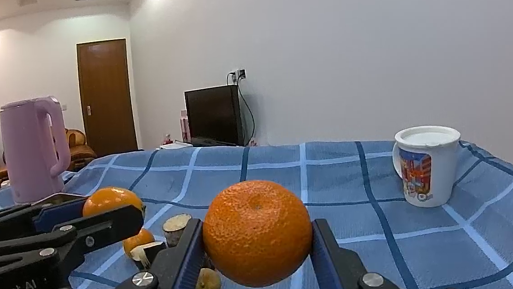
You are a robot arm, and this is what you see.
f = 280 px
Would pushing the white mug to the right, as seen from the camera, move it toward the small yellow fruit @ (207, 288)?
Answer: No
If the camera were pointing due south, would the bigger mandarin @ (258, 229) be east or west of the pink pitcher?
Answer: West
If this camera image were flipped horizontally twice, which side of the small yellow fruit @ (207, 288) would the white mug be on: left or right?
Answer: Right
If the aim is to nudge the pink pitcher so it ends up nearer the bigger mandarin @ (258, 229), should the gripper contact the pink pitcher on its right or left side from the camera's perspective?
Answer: Left
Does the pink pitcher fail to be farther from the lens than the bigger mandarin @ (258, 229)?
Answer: No
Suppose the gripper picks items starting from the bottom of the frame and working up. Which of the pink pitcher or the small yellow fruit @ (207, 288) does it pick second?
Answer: The pink pitcher
